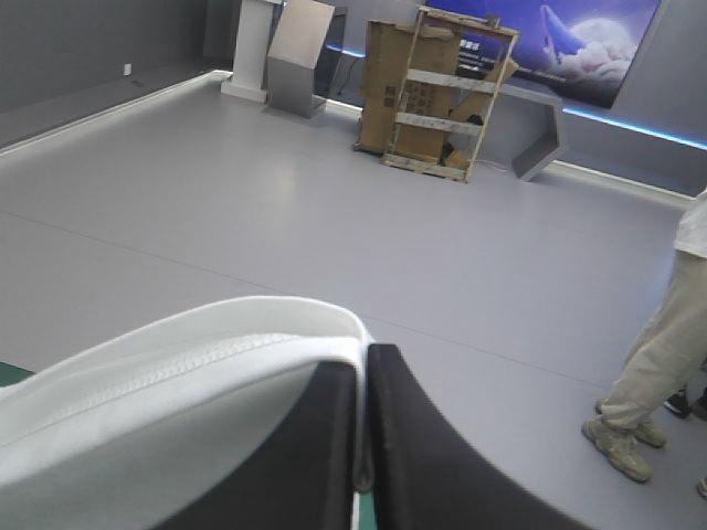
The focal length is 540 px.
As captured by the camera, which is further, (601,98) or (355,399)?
(601,98)

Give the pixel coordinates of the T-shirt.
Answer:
(189, 377)

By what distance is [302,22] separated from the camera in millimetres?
4277

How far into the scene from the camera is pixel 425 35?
367.4cm

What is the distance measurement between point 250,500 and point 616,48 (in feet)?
17.91

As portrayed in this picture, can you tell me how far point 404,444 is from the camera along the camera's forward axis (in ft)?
0.26

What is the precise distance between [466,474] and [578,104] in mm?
5421

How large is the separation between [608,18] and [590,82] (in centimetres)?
52.7

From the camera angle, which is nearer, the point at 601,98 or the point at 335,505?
the point at 335,505

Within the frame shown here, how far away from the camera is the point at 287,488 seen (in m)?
0.07

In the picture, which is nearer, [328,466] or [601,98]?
[328,466]

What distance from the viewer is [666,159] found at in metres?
4.71

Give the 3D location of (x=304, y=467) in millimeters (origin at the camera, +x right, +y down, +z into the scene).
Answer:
(-6, 30, 73)

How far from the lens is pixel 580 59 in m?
4.81

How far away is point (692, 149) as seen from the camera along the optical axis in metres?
4.63

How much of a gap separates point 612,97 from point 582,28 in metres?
0.67

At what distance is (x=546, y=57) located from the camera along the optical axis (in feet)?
15.87

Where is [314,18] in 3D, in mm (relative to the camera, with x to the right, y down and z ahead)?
(-296, -1722, 4270)
